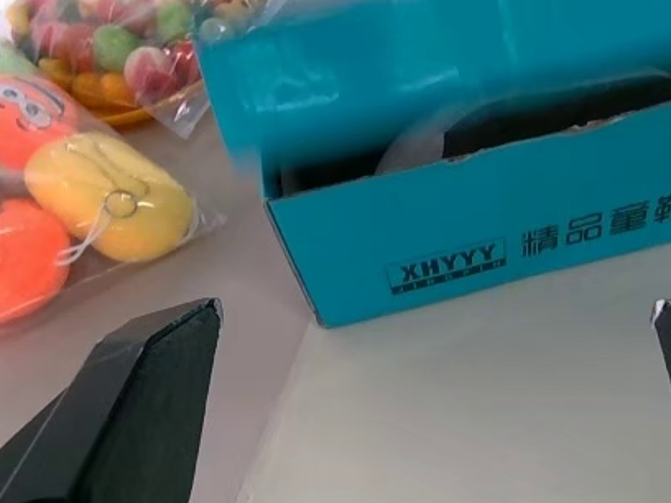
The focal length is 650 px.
how much further back is the point at (40, 32) compared to the blue shoebox at pixel (518, 232)
(Unit: centimeters) Leave out the unit. 22.4
Measure the point at (40, 32) to the point at (321, 327), straight line. (Unit: centimeters) Leave out the unit. 33.1
Depth reading at the point at (497, 198)? (Unit: centimeters) Leave out the unit. 24.1
Does the point at (321, 327) appear deeper in the image than the point at (393, 58)? Write 1 for yes and 0 for no. 1
Estimate how far from the lens the point at (400, 211) is. (Unit: centimeters) Leave out the unit. 24.0
need distance the point at (497, 198) to the blue shoebox at pixel (518, 232)
(Unit: centimeters) Leave out the unit. 2.5
Given 13cm, is the point at (584, 216) nearer the camera than that? Write 1 for yes and 0 for no. 0
